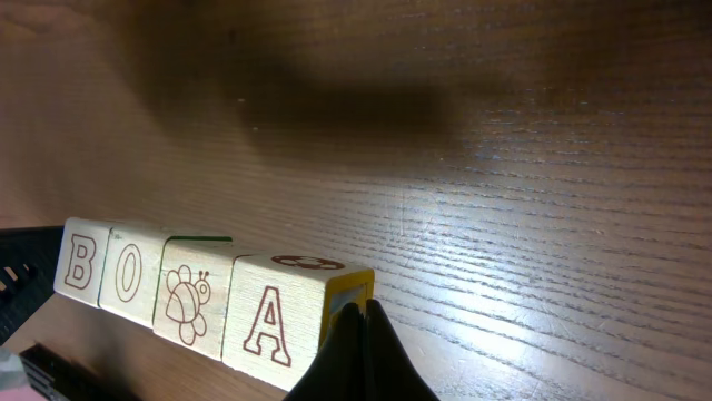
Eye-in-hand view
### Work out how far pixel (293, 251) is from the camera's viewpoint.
About 8.5 inches.

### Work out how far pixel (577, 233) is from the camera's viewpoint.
About 5.5 inches.

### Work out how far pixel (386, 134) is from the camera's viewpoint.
About 6.5 inches.

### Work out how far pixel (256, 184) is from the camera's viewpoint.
About 8.4 inches.

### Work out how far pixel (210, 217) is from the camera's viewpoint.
About 9.6 inches.

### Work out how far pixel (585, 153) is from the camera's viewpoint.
About 5.1 inches.

